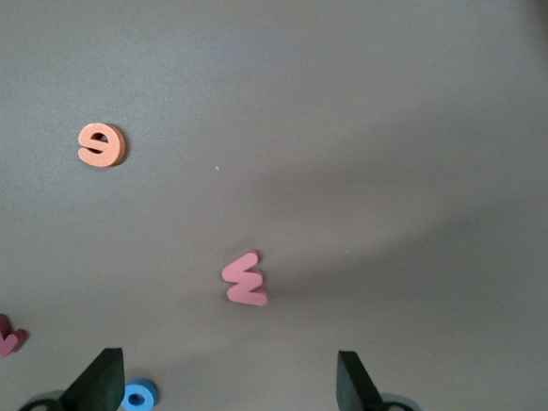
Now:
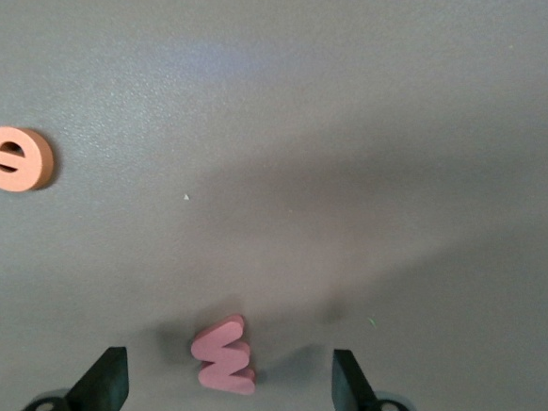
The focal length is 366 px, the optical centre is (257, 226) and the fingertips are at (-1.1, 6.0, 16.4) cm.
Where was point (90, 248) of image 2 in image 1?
[150, 206]
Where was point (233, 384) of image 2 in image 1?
[251, 298]
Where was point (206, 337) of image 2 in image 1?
[232, 265]
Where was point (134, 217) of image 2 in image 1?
[180, 182]
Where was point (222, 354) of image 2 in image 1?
[244, 277]
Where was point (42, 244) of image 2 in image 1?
[117, 205]
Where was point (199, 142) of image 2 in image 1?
[225, 130]
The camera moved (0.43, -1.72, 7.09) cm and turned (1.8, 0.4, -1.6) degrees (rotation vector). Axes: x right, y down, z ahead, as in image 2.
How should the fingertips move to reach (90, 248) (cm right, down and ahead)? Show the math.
Same point in image 1: (150, 206)
Lens distortion: small
With the camera's turn undone = (150, 206) rotated by (-1.8, -0.4, 1.6) degrees = (148, 214)
Shift in x = 148 − 90 = 58 px
Pixels from centre = 148 − 257 = -109 px
Depth = (focal length × move right − pixels from centre × move ahead) / shift = (366 × 0.43 − (-109) × 7.09) / 58 = (157.38 − (-772.81)) / 58 = 930.19 / 58 = 16.0 cm
Right of the camera = (x − centre x) × depth / focal length = (90 − 257) × 16.0 / 366 = -7.3 cm
Down from the camera = (y − centre y) × depth / focal length = (248 − 226) × 16.0 / 366 = 1.0 cm
From the fingertips = (right, down, depth) − fingertips = (-7.3, 1.0, 16.0) − (-1.1, 6.0, 16.4) = (-6.2, -5.0, -0.4) cm
Between the fingers? no
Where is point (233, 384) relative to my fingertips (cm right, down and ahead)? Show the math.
Same point in image 1: (251, 298)
Lens distortion: small
With the camera's turn undone = (251, 298) rotated by (-1.8, -0.4, 1.6) degrees = (246, 310)
Shift in y = 310 − 384 = -74 px
Pixels from centre = 310 − 226 = 84 px
Depth = (focal length × move down − pixels from centre × move ahead) / shift = (366 × (-1.72) − 84 × 7.09) / (-74) = (-629.52 − 595.56) / (-74) = -1225.08 / (-74) = 16.6 cm
Right of the camera = (x − centre x) × depth / focal length = (233 − 257) × 16.6 / 366 = -1.1 cm
Down from the camera = (y − centre y) × depth / focal length = (384 − 226) × 16.6 / 366 = 7.2 cm
From the fingertips = (right, down, depth) − fingertips = (-1.1, 7.2, 16.6) − (-1.1, 6.0, 16.4) = (0.0, 1.2, 0.2) cm
Between the fingers? maybe
